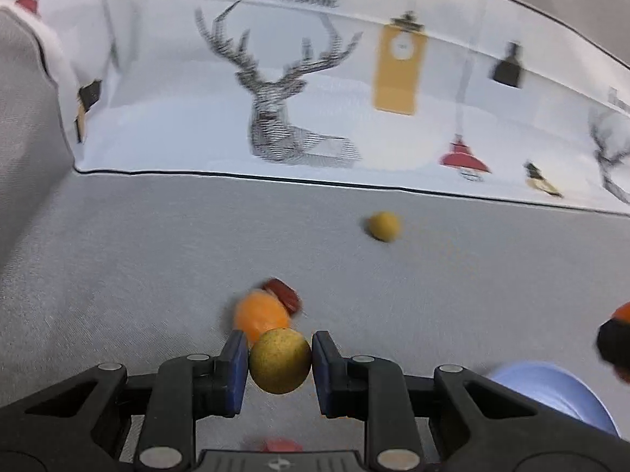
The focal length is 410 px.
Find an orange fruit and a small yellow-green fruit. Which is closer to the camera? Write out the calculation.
Orange fruit: at (259, 312), depth: about 25.6 cm
Small yellow-green fruit: at (280, 356), depth: about 13.2 cm
Comparison: 13.2 < 25.6
Answer: small yellow-green fruit
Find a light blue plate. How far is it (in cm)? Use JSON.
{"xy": [546, 383], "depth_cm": 26.7}
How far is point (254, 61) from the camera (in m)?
0.42
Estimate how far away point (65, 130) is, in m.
0.31
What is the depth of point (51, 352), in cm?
23.2
